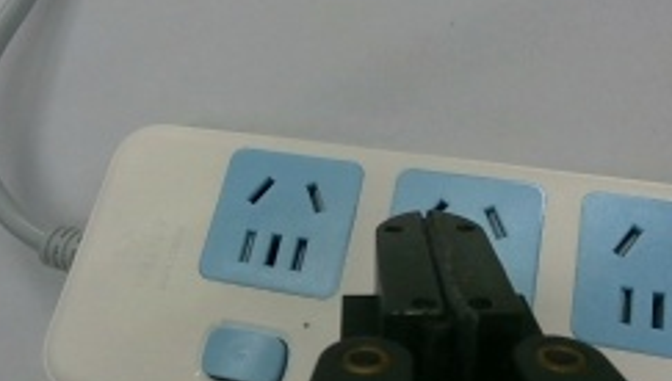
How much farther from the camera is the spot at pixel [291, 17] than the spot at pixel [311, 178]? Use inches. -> 2.4 in
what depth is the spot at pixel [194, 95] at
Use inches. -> 7.9 in
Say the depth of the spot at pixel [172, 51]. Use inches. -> 8.3 in
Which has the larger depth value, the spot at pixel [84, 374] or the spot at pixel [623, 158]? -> The spot at pixel [623, 158]
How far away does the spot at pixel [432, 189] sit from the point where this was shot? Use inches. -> 5.5 in
